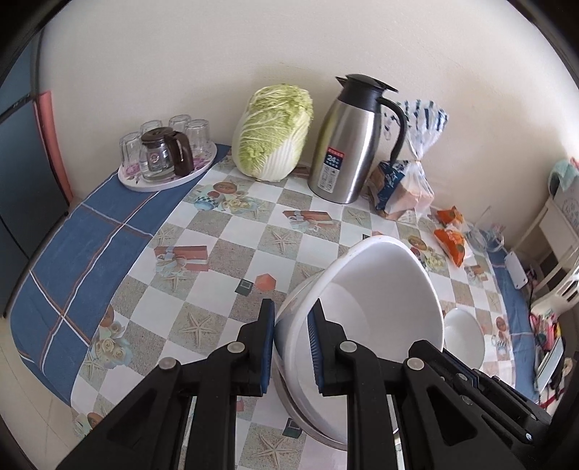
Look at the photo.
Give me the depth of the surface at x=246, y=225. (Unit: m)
0.385 metres
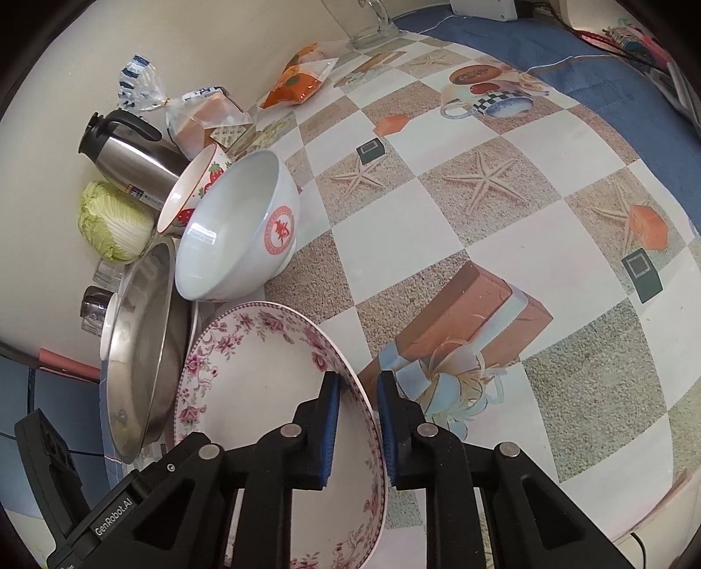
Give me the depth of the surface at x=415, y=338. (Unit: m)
0.127 metres
